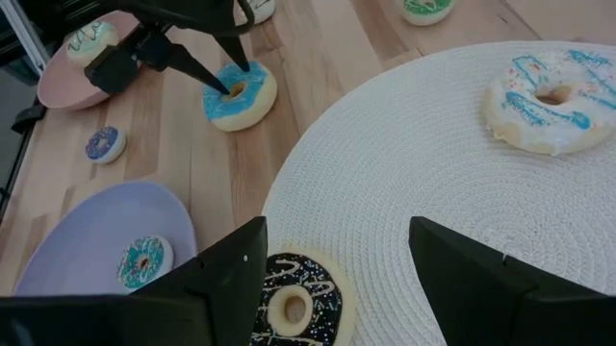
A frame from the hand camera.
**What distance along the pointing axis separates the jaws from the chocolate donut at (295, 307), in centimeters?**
About 7 cm

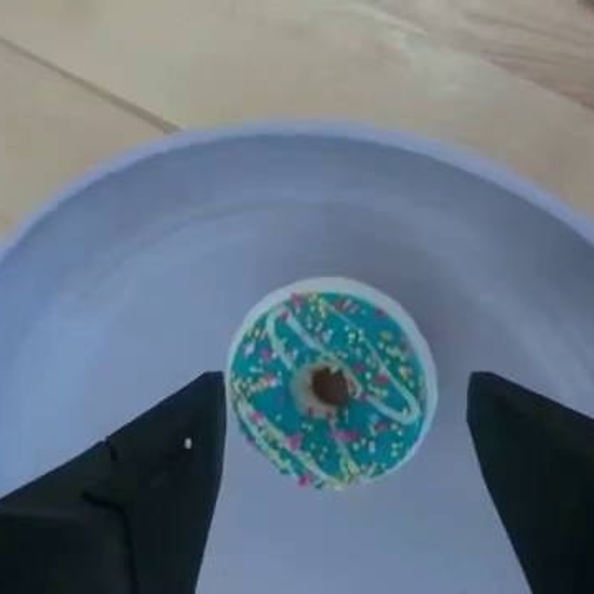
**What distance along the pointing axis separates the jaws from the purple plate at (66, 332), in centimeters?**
About 3 cm

